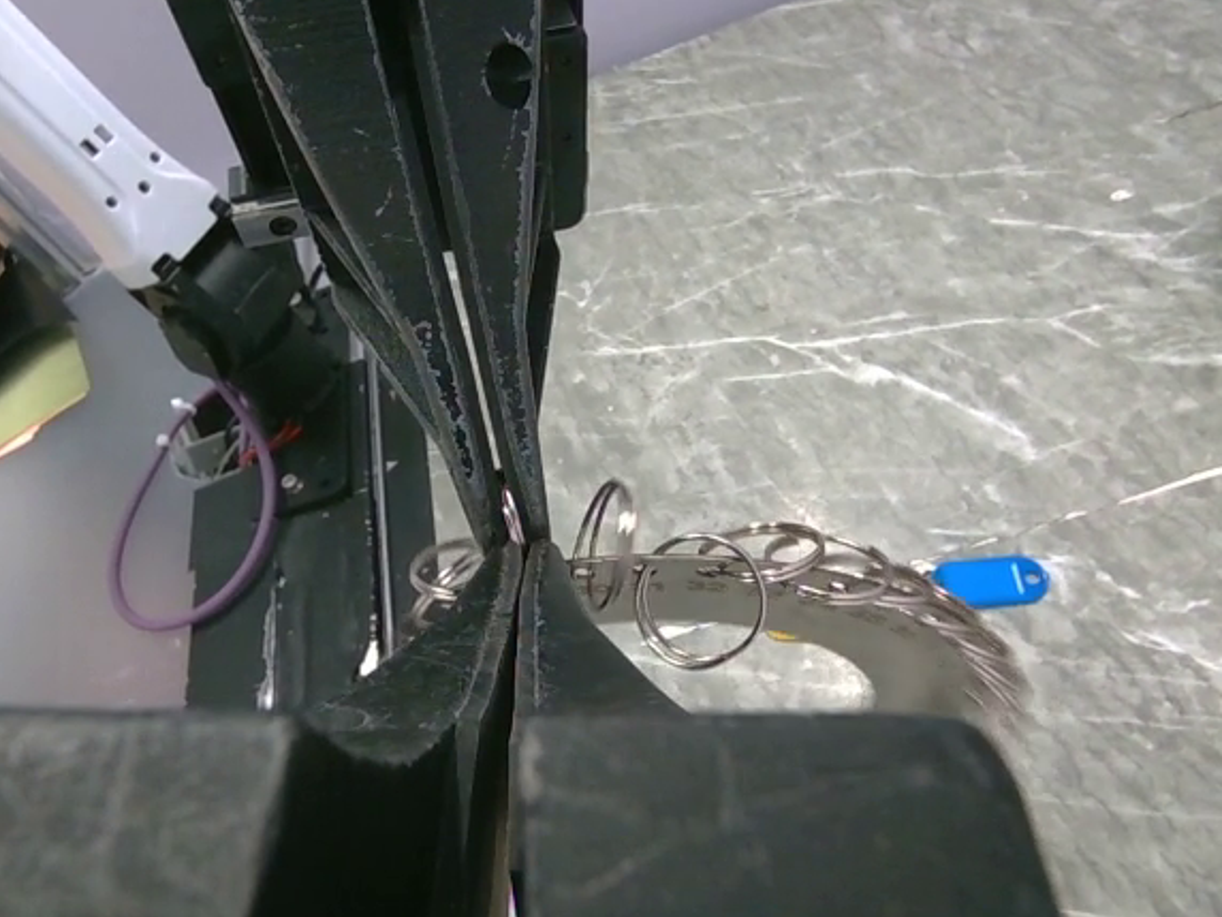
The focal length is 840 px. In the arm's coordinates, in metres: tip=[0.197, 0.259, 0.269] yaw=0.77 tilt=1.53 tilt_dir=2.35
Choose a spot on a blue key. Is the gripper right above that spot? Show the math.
Blue key: at (992, 582)
Spot straight below the gripper: (729, 863)
Gap right in the picture ≈ 0.131 m
Gap up in the picture ≈ 0.107 m
Picture right, in the arm's axes = (cos(yaw), sin(yaw)) = (cos(0.77), sin(0.77)) = (0.718, 0.696)
Picture up, in the arm's axes = (-sin(yaw), cos(yaw)) = (-0.696, 0.718)
Move = gap right × picture right + gap up × picture up = 0.131 × (0.718, 0.696) + 0.107 × (-0.696, 0.718) = (0.020, 0.168) m
New position = tip + move = (0.197, 0.259) + (0.020, 0.168) = (0.217, 0.427) m
Length of the move = √(0.020² + 0.168²) = 0.169 m
Lined up (within 0.02 m)? 0.169 ≥ 0.02, so no
